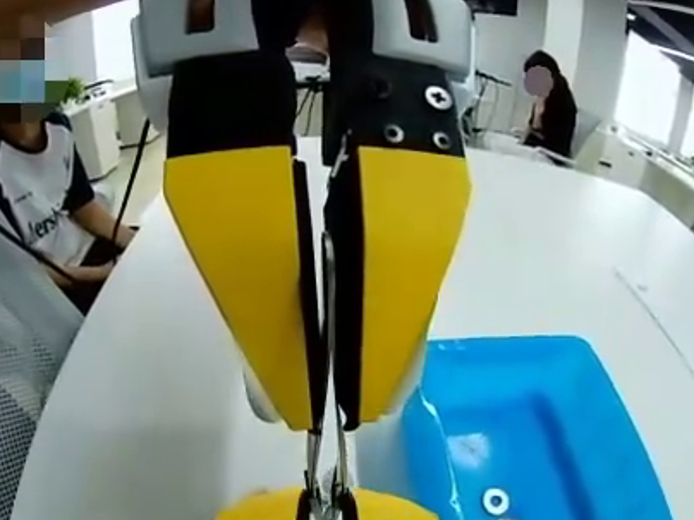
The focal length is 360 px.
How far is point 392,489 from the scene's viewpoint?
0.512ft

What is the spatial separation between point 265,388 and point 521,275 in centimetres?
33.6

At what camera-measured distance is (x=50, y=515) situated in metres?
0.110

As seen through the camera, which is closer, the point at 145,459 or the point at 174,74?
the point at 174,74

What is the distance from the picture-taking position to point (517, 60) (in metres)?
3.353

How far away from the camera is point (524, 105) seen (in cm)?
329.8

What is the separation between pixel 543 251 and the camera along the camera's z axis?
0.383 metres

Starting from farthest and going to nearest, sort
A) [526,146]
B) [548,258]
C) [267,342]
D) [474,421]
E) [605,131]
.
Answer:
[605,131], [526,146], [548,258], [474,421], [267,342]

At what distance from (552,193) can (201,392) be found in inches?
24.62

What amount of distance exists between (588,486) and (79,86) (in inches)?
162.41

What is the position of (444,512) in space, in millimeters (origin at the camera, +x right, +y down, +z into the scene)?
(40, 97, 113)

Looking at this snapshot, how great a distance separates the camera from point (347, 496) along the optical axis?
0.087m

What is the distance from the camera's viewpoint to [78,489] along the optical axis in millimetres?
128

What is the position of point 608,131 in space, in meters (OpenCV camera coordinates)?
(2.430, -1.341, 2.617)

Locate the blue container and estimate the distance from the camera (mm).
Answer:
(586, 476), 149 mm

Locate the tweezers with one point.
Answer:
(342, 450)

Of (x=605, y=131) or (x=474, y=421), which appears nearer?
(x=474, y=421)

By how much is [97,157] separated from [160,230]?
120.13 inches

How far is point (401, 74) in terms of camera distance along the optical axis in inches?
2.55
